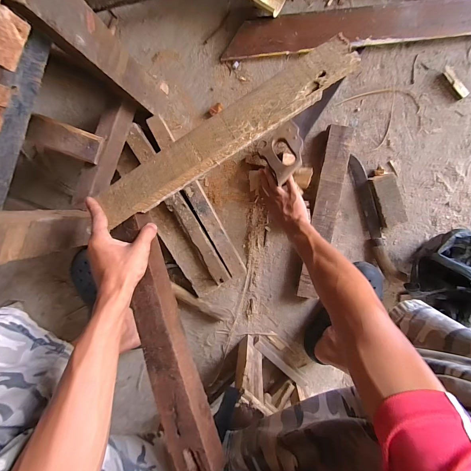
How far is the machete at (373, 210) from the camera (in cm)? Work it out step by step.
Edge pixels: (350, 155), (398, 280)
Real size ≈ 34.4 cm
Size in pixels = √((398 − 350)² + (280 − 155)²) = 134 px
Focal length ≈ 260 px
Depth = focal length × real size / size in pixels = 260 × 34.4 / 134 = 66.7 cm
